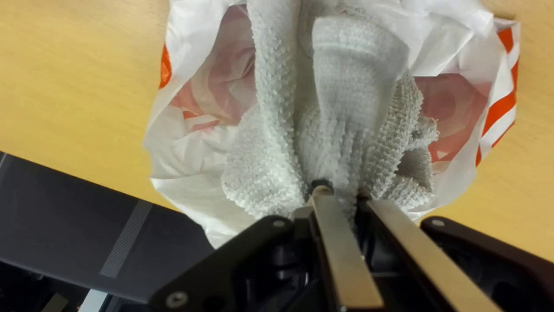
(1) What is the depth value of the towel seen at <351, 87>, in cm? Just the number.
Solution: 14.7
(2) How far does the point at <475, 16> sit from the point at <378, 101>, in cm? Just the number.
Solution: 16.9
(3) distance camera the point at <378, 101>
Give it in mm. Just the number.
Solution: 148
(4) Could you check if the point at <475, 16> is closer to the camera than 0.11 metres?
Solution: No.
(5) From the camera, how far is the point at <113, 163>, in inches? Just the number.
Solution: 23.2
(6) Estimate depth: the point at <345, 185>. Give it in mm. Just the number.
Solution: 147
